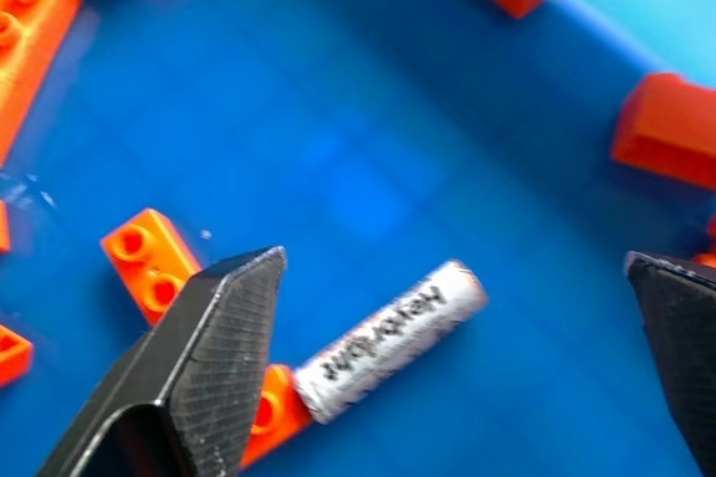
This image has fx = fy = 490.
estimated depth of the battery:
11 centimeters
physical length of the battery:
5 centimeters
